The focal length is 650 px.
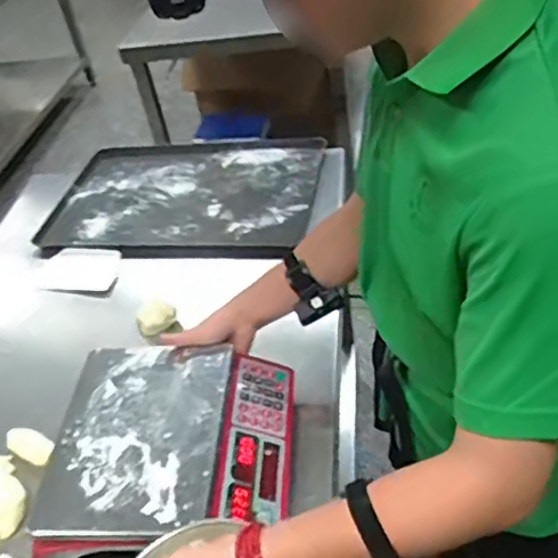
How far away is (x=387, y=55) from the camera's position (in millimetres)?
621

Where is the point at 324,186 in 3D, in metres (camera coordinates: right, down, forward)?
(0.097, -0.196, 1.385)

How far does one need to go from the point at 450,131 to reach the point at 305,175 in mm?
846

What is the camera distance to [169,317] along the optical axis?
110.4 cm

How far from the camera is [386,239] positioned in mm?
690

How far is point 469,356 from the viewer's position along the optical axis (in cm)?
56.3

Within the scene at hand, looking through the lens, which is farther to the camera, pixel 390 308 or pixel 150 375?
pixel 150 375

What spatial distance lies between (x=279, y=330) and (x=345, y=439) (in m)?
0.511

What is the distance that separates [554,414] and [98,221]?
1072mm

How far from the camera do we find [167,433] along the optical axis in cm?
84.5

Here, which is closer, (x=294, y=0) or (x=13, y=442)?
(x=294, y=0)

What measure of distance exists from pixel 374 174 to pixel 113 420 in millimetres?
477

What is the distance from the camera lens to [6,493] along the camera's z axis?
911 mm

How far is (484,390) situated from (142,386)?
502 millimetres

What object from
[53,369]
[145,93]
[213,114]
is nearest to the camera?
[53,369]

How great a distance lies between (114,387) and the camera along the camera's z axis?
0.912m

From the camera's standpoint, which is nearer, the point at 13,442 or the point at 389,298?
the point at 389,298

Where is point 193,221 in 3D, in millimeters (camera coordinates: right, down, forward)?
(-174, -116, 1324)

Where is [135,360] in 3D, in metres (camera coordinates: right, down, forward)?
(-0.207, 0.117, 0.937)

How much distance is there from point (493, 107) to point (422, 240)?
0.152 meters

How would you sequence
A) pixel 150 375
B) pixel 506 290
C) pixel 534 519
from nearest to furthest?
pixel 506 290 → pixel 534 519 → pixel 150 375

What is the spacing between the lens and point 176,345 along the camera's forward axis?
0.951m

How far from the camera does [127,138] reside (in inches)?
111.03
